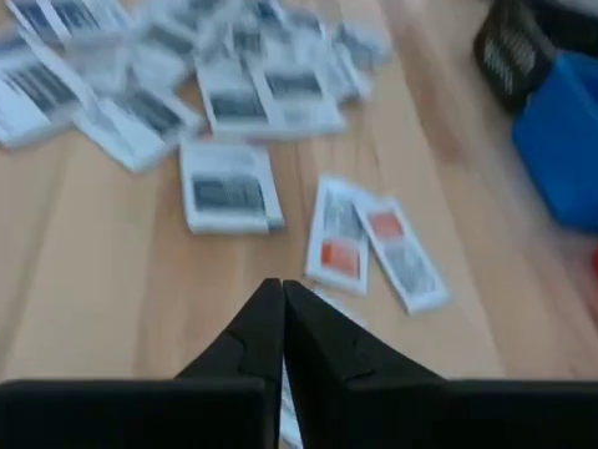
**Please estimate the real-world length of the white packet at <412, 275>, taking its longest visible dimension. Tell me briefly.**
About 6.9 centimetres, I think.

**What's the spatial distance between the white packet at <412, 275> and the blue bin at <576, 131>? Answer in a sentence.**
It comes to 15.6 centimetres.

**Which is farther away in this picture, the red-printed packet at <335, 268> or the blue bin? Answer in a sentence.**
The more distant is the blue bin.

